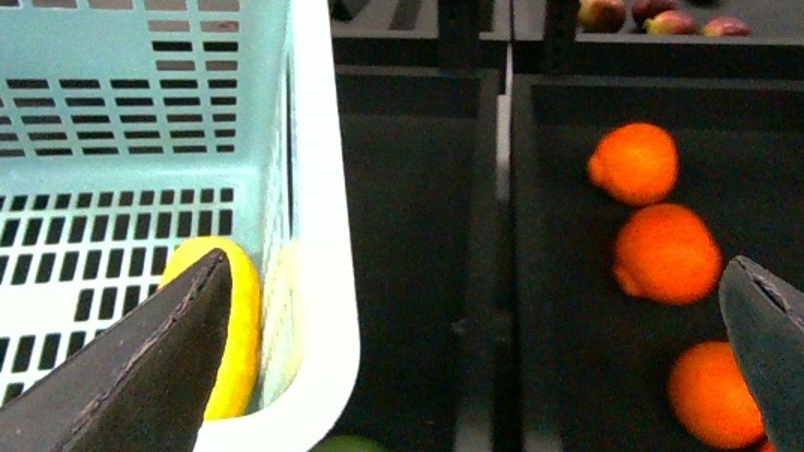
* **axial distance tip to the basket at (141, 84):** 27.4 centimetres
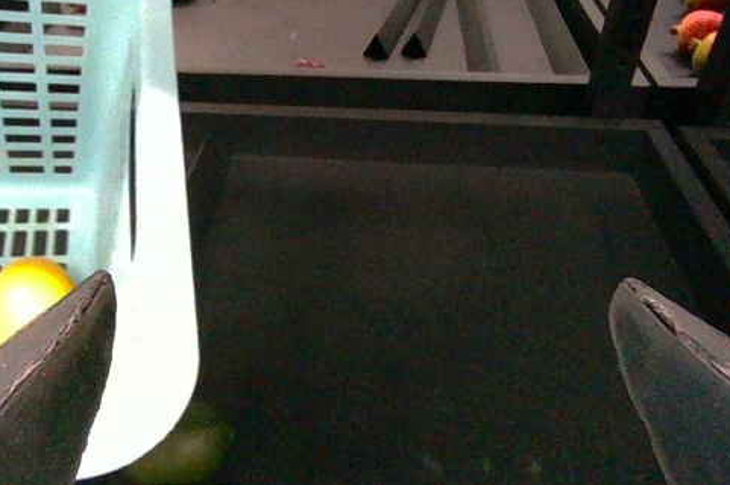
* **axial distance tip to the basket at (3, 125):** 26.4 centimetres
